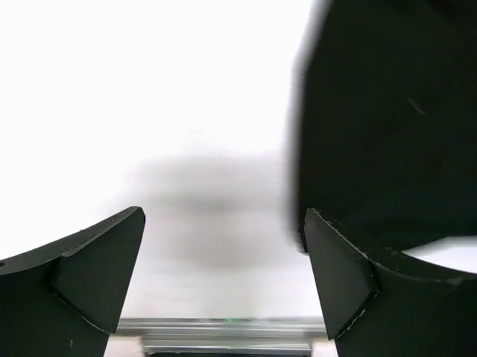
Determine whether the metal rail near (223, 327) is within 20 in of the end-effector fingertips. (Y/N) Y
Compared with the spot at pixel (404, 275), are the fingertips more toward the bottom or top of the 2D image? top
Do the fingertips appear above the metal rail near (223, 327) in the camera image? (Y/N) Y
